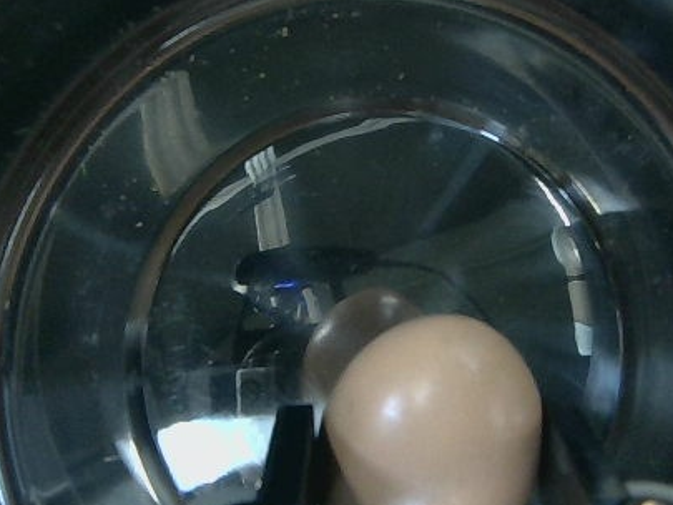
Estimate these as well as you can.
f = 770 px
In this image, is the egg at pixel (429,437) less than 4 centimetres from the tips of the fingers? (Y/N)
Y
